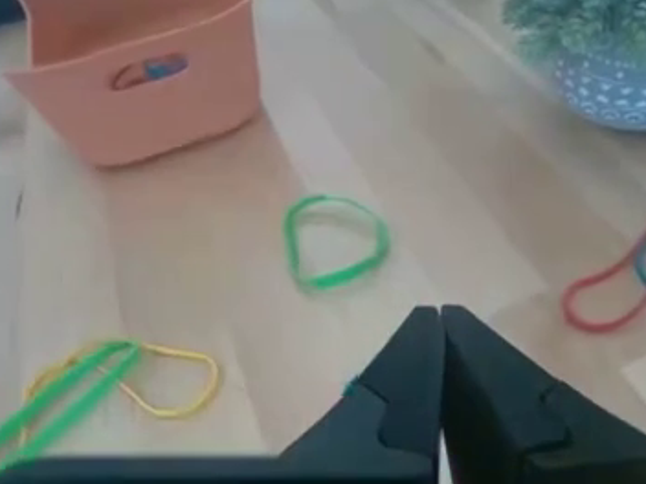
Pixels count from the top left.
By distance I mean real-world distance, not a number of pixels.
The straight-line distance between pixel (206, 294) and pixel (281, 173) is 9 cm.
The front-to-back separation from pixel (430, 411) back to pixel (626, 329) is 18 cm.
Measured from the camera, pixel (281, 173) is 36 cm away.
